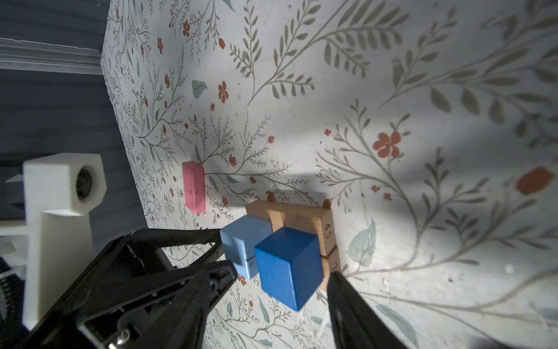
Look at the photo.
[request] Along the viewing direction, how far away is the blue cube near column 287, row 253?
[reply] Roughly 11 centimetres
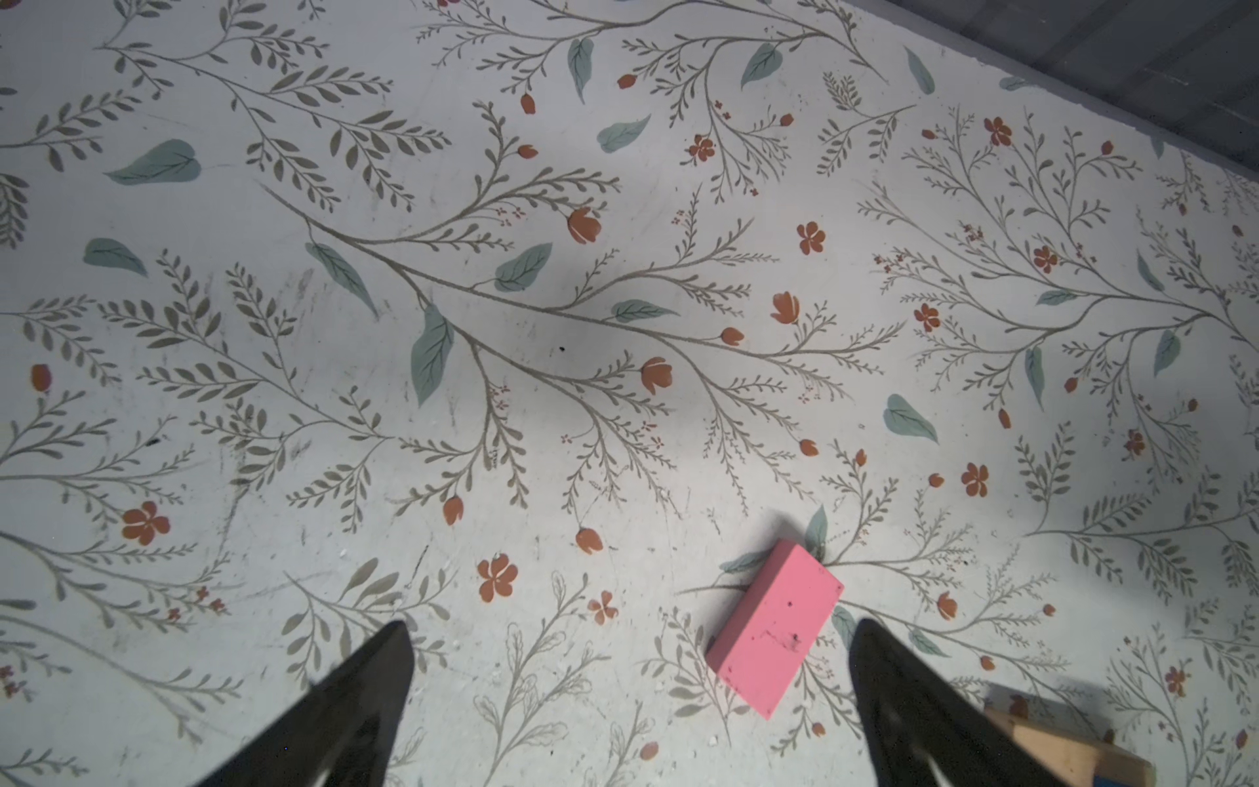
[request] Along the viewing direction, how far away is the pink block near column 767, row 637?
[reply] Roughly 18 centimetres
